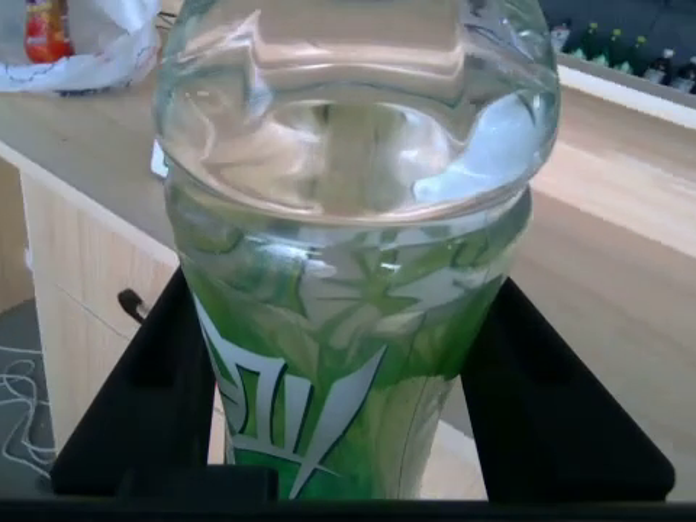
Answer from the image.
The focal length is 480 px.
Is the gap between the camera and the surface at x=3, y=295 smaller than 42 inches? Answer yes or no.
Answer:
No.
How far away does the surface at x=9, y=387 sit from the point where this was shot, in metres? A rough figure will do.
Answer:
1.29 metres or so.
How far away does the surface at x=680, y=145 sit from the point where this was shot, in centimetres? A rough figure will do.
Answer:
Approximately 61 centimetres.
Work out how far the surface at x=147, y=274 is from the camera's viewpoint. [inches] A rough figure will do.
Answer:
The camera is 15 inches from the surface at x=147, y=274.
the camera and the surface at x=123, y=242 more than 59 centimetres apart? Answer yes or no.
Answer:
No.
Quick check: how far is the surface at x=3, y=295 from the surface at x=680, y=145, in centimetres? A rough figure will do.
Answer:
Around 171 centimetres, point to point.
